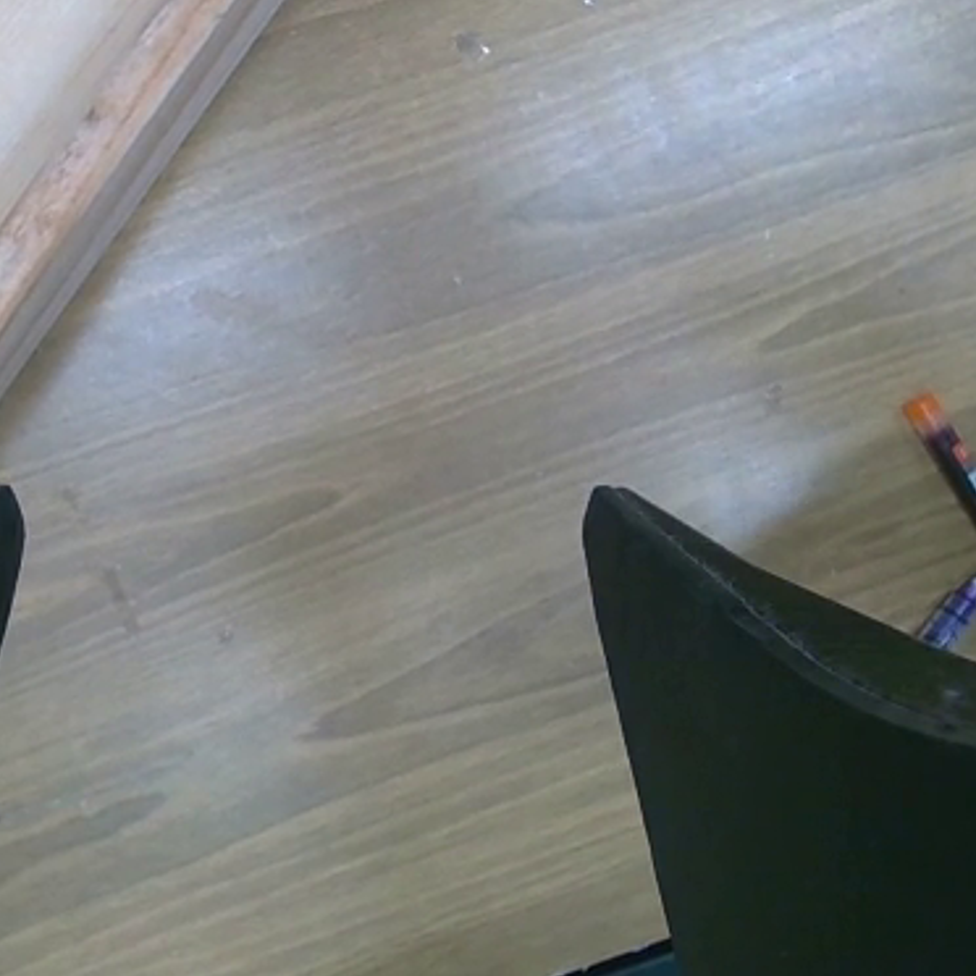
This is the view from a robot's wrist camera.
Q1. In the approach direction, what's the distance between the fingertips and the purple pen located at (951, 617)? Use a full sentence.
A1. To be level with the purple pen located at (951, 617), the gripper must still advance 2.9 inches.

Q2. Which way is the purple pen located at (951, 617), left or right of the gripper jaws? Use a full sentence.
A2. To bring the tool in line with the purple pen located at (951, 617), nudge it right.

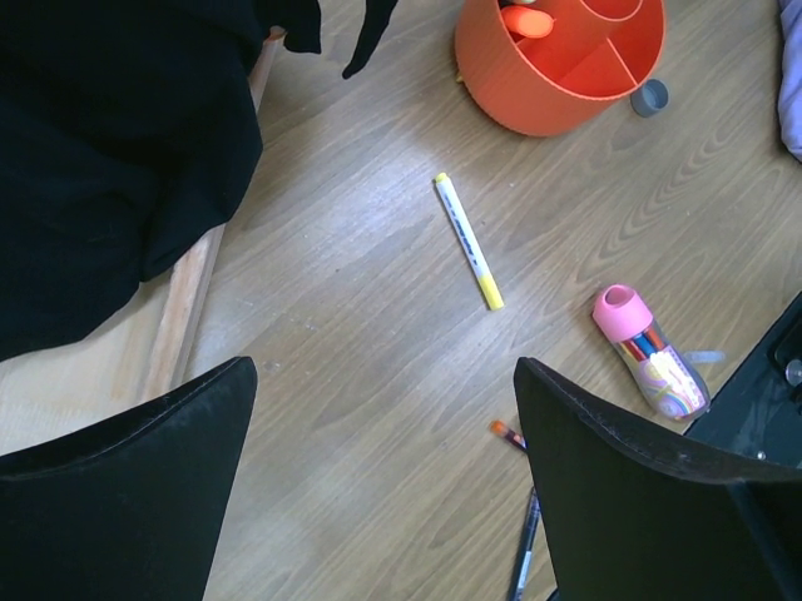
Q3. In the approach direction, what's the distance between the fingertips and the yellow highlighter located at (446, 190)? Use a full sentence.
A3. To be level with the yellow highlighter located at (446, 190), the gripper must still advance 9.9 inches.

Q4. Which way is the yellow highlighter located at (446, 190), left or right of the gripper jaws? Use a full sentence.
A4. To bring the tool in line with the yellow highlighter located at (446, 190), nudge it right.

